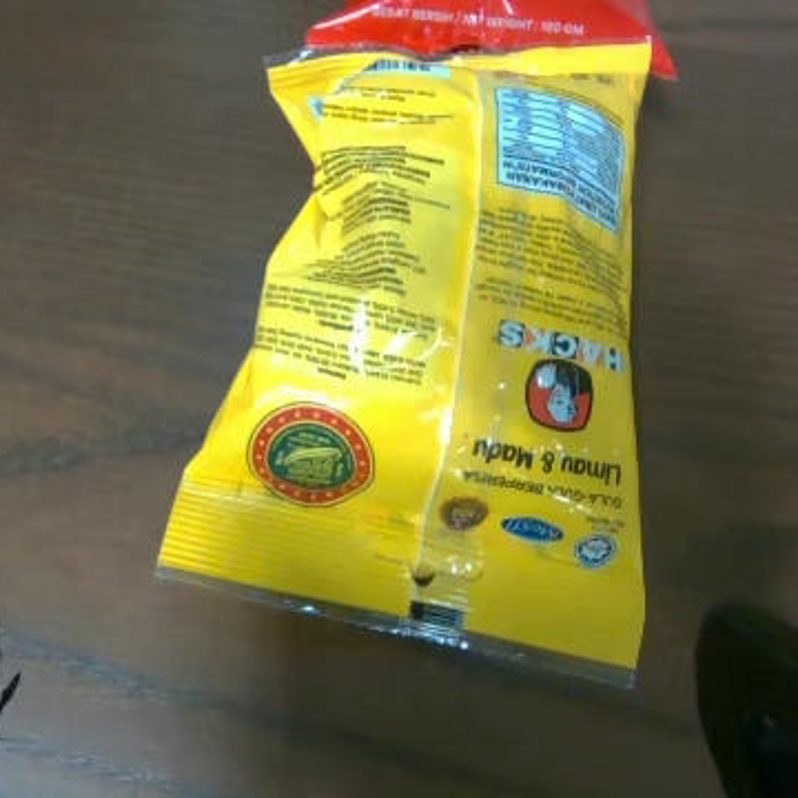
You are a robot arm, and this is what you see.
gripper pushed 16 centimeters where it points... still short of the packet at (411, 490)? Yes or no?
no
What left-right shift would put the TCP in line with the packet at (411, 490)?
right: 1.6 centimeters
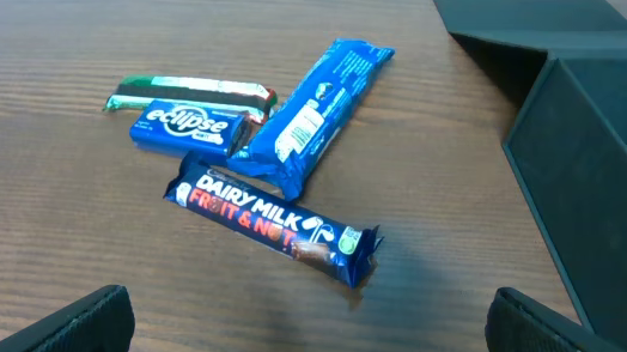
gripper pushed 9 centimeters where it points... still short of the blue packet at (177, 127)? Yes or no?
yes
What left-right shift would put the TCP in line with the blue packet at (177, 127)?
left: 9.3 centimeters
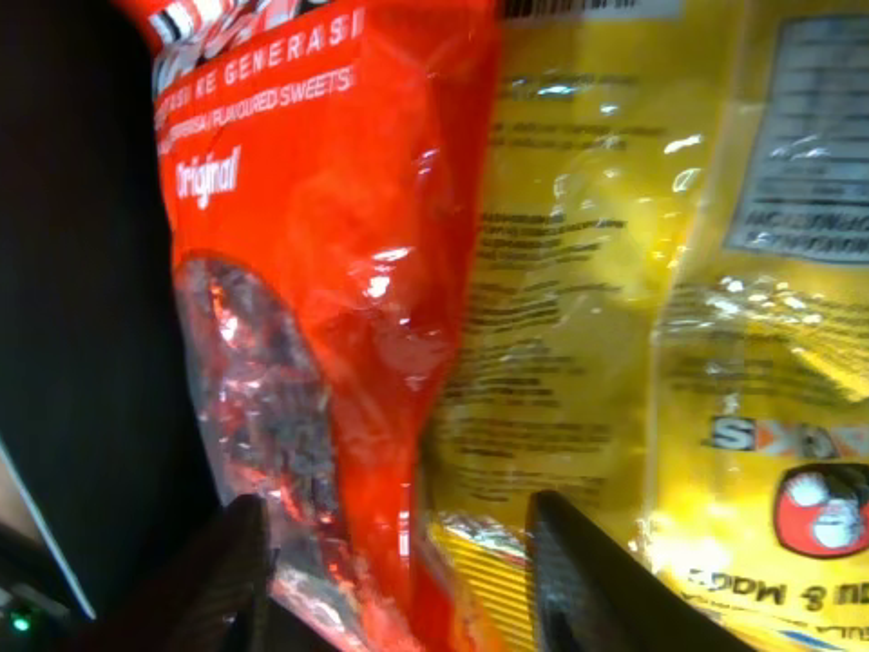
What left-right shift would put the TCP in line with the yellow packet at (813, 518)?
right: 6.7 centimeters
